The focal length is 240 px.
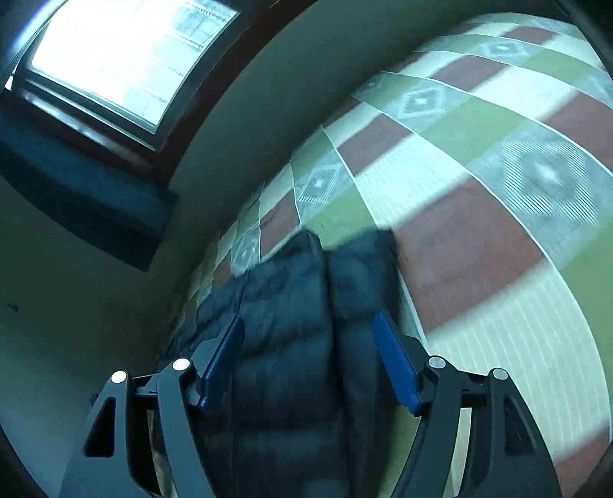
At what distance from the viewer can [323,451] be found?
107 mm

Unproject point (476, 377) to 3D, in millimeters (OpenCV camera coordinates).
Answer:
(66, 47, 67)

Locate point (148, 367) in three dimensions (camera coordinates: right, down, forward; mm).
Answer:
(-796, 533, 868)

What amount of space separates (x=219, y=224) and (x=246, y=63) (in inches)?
19.21

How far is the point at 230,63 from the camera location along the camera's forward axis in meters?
0.403

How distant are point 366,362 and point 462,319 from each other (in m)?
0.068

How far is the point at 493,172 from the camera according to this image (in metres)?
0.142

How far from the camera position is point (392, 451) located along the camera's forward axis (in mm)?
112

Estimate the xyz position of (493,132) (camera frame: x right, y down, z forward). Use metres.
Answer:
(0.176, -0.121, 0.151)

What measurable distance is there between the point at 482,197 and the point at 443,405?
16.2 centimetres

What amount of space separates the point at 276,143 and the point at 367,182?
389 mm

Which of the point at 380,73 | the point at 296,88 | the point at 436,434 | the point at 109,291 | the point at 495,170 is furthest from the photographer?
the point at 109,291

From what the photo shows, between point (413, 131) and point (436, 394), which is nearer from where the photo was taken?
point (436, 394)

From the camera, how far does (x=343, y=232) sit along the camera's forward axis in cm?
25.9

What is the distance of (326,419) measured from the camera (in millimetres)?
120

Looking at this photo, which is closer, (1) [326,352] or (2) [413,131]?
(1) [326,352]

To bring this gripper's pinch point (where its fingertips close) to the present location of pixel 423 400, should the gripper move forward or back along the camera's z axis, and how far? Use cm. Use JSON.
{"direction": "back", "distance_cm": 7.0}

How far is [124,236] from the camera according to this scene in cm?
57.3

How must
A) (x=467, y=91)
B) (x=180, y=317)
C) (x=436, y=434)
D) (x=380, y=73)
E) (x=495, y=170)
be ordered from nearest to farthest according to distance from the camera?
(x=436, y=434) < (x=495, y=170) < (x=467, y=91) < (x=380, y=73) < (x=180, y=317)

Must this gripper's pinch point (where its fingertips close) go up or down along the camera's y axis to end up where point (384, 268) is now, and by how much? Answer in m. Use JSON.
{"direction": "up", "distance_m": 0.029}

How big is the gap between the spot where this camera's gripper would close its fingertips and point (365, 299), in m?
0.047

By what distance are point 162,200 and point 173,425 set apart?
2.361 feet

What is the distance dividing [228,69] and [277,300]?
569 mm

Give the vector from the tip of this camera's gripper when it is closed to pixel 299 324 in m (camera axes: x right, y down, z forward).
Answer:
(-0.009, 0.011, 0.036)

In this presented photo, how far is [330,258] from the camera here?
201mm

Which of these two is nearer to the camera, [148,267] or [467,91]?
[467,91]

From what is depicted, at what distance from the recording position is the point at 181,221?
0.692 metres
